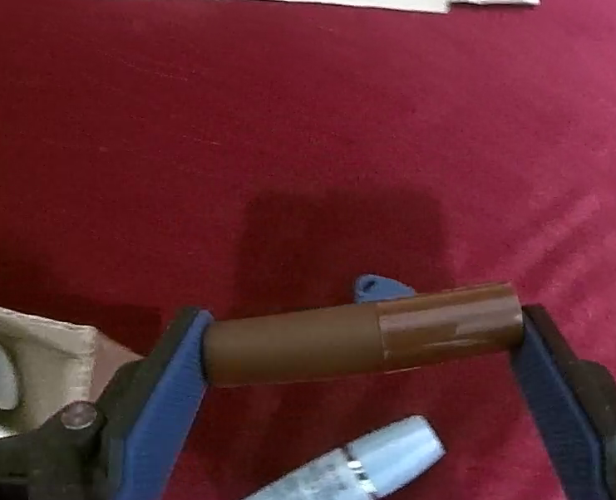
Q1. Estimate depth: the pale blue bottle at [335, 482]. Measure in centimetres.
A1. 17.9

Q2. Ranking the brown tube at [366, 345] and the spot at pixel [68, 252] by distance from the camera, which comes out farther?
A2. spot at pixel [68, 252]

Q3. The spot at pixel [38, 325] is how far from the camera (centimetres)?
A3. 16.2

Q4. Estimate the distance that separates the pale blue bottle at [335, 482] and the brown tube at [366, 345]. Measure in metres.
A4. 0.097

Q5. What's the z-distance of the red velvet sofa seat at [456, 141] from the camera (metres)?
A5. 0.253

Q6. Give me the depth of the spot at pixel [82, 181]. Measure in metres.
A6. 0.261

